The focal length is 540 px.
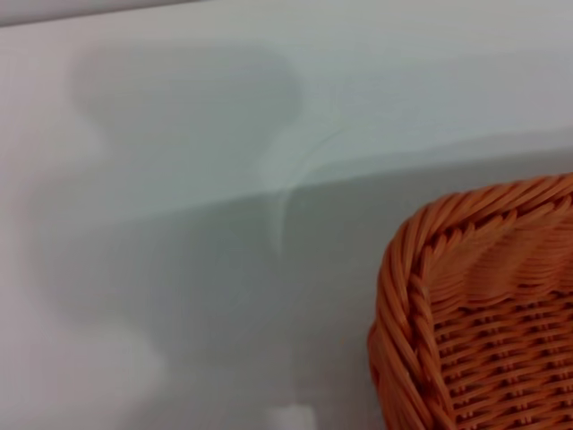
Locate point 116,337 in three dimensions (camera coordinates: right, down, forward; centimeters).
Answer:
(-7.6, 5.6, 25.6)

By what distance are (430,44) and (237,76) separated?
11.4cm

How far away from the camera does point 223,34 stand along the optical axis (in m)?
0.302

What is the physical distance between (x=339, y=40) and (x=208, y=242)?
138 mm

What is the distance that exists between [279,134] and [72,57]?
0.116 metres

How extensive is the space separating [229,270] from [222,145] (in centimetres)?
6.6

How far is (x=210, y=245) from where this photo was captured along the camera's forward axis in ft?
0.891

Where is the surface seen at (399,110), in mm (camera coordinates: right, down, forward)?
(66, -59, 301)

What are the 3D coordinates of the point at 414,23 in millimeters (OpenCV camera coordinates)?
(78, -113, 320)

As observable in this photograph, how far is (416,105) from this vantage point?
0.303 m

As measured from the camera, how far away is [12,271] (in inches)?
10.39

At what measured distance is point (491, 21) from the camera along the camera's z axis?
32.6cm

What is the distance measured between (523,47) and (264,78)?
15.3 centimetres

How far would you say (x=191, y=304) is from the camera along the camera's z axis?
26.3 cm

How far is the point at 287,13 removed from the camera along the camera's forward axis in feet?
1.017

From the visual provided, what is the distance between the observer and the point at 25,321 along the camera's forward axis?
257 millimetres

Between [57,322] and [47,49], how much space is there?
0.142 meters

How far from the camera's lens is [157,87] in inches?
11.43
